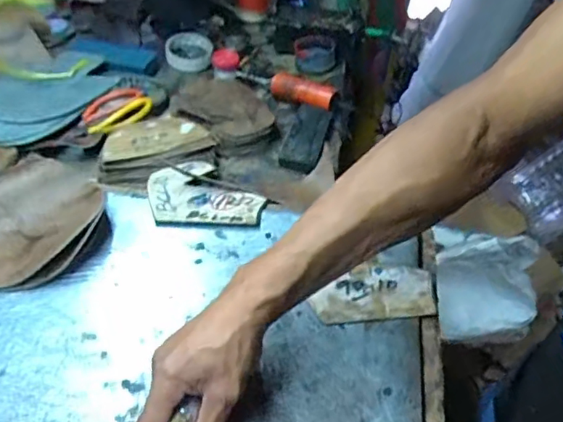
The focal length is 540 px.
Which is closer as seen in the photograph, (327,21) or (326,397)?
(326,397)

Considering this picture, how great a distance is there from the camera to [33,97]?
780mm

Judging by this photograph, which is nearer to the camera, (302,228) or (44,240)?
(302,228)

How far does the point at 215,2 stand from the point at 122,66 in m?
0.301

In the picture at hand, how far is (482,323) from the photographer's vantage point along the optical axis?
1188mm

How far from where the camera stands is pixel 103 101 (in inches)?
30.87

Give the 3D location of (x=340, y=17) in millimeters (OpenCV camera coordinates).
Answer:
(114, -375, 1040)

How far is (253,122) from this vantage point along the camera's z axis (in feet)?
2.446

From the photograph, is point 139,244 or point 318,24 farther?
point 318,24

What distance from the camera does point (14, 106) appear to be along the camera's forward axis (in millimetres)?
760

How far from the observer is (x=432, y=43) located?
197.4 centimetres

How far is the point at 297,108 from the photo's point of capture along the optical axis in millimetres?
862

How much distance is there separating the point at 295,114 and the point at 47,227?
1.396 feet

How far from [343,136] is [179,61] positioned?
1.116 ft

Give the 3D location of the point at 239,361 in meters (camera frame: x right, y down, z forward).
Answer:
(-0.031, 0.111, 0.393)

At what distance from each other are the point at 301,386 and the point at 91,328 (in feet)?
0.667

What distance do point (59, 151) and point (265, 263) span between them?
40.4 centimetres

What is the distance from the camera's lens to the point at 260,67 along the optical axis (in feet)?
3.302

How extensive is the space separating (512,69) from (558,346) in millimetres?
269

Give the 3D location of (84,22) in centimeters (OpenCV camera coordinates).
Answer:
(-38.6, -37.1, 103.8)

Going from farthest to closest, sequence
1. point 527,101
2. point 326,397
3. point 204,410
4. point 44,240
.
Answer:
1. point 44,240
2. point 326,397
3. point 204,410
4. point 527,101

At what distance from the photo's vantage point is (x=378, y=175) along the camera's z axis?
41.9 cm

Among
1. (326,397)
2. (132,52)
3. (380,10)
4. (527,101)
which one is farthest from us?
(380,10)
